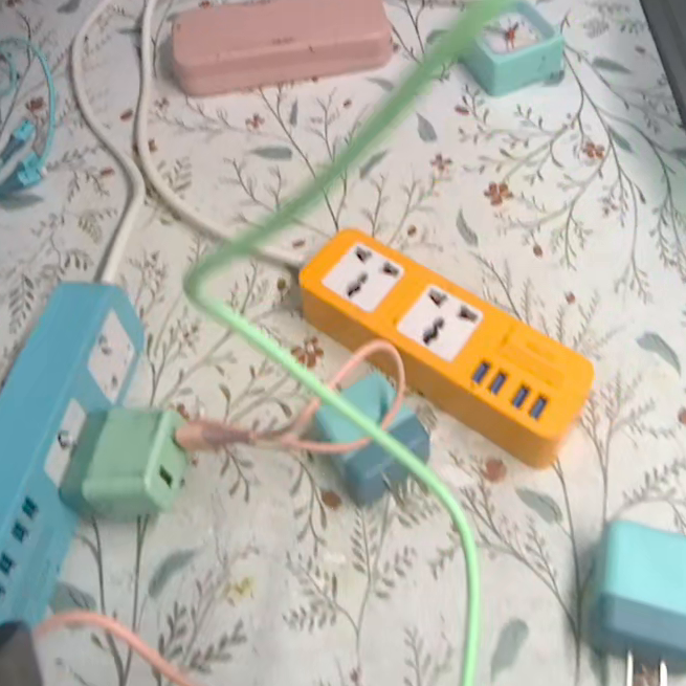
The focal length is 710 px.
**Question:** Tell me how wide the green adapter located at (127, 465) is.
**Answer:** about 5.1 cm

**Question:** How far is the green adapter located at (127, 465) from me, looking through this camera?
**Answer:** about 30.6 cm

